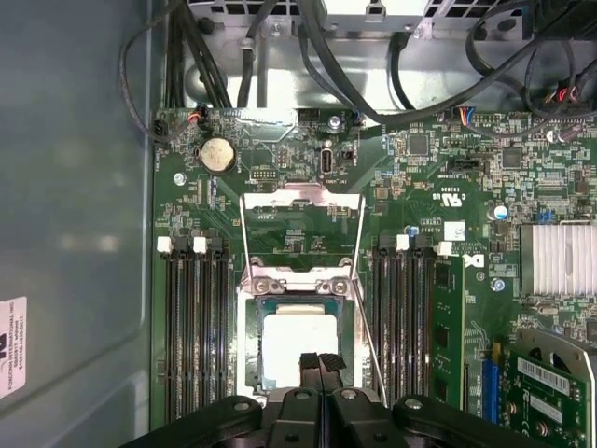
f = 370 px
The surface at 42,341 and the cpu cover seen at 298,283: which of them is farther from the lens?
the cpu cover seen at 298,283

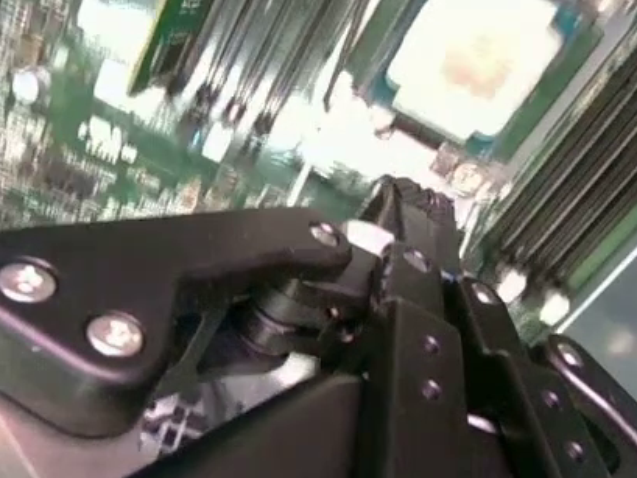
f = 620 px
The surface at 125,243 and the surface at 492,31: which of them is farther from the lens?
the surface at 492,31

